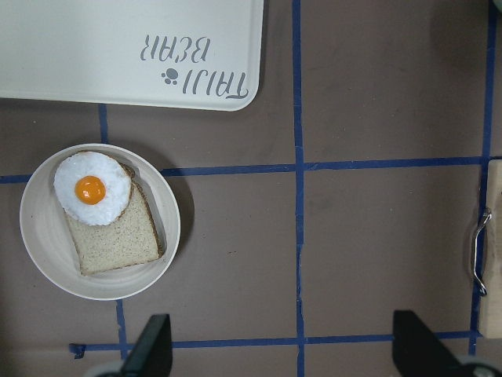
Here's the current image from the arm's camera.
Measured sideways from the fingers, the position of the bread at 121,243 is 18 centimetres to the left.
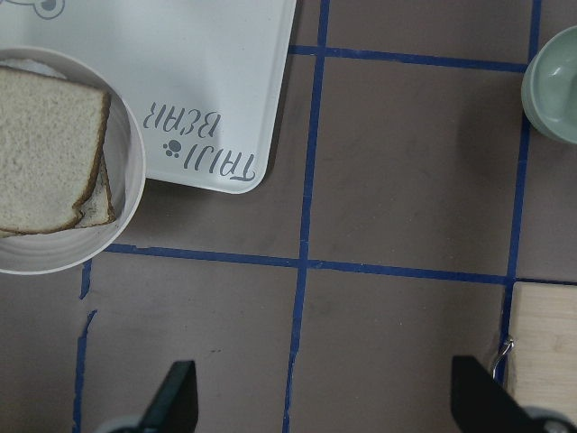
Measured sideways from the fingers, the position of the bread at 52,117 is 21 centimetres to the left.
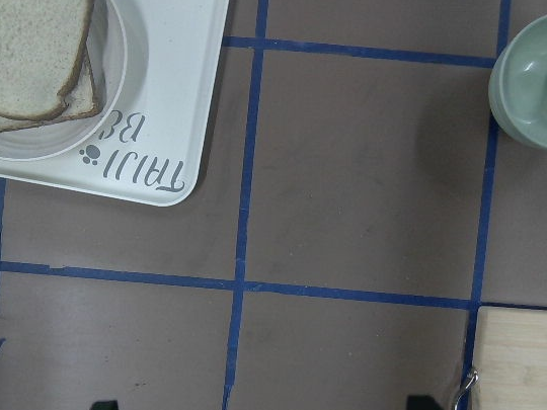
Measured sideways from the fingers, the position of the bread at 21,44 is 19 centimetres to the left.
